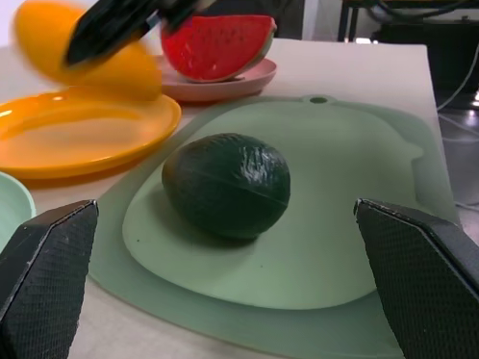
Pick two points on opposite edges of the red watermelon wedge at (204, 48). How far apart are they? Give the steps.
Physical size ≈ 13.5 cm
Opposite edges: (163, 50), (269, 47)
Size in the image = √((269 - 163)² + (50 - 47)²) = 106 px
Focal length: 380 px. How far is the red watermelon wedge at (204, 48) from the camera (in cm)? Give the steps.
Depth = focal length · physical size / size in the image = 380 · 13.5 / 106 = 48.4 cm
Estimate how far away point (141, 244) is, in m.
0.212
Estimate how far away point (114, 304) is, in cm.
17.8
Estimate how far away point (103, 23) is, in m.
0.247
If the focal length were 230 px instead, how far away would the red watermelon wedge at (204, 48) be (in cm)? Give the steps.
Depth = focal length · physical size / size in the image = 230 · 13.5 / 106 = 29.3 cm
